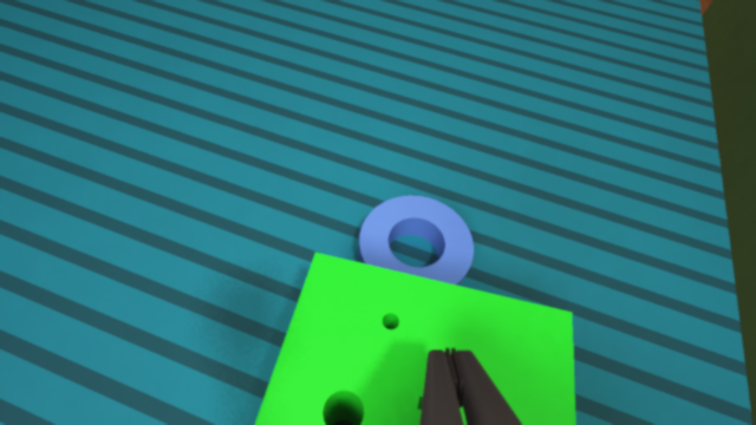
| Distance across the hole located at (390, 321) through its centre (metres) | 0.007 meters |
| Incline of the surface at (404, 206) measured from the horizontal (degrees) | 0 deg |
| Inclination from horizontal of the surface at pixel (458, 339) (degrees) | 0 deg |
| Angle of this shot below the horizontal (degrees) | 56 deg |
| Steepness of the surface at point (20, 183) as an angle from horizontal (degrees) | 0 deg |
